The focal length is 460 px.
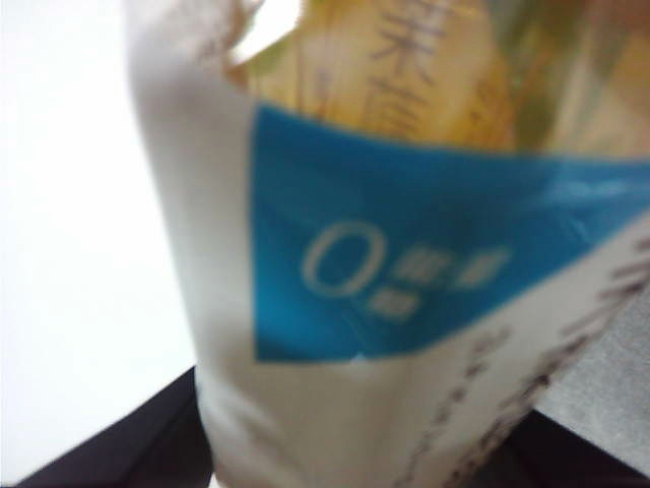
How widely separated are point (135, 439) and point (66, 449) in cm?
47.1

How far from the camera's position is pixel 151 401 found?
91 mm

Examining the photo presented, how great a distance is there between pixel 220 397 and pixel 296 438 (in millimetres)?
20

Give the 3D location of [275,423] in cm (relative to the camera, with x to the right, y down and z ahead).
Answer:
(-1.4, 4.4, 11.4)

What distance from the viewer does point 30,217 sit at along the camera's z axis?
435 millimetres

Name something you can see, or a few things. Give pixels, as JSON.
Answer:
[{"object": "tea bottle", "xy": [406, 265]}]

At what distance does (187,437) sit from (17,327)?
1.505 ft

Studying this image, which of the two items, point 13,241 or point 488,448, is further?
point 13,241

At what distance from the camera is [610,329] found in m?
0.251

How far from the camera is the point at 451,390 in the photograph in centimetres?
10.0

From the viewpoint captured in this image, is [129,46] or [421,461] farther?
[129,46]

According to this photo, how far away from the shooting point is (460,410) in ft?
0.314

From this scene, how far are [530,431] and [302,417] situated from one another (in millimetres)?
58

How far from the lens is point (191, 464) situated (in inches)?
3.64

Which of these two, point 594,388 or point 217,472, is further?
point 594,388

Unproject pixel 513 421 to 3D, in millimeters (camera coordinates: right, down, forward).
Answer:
(32, 31, 83)

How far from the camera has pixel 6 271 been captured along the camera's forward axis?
0.445 m

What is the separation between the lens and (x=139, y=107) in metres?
0.407
